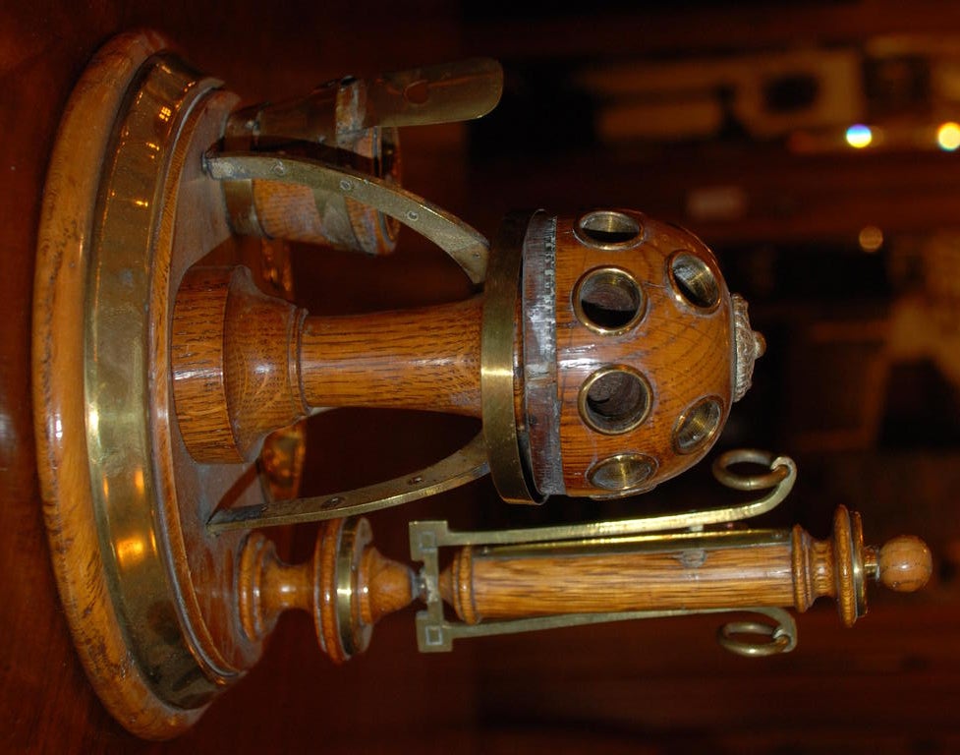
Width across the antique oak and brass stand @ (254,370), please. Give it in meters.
0.216
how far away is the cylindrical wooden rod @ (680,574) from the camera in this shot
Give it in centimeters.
46.3
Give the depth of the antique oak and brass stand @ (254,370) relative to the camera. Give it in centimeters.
43.9
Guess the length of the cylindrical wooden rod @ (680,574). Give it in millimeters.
151
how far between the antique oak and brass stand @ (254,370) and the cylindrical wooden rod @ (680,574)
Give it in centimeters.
14.5
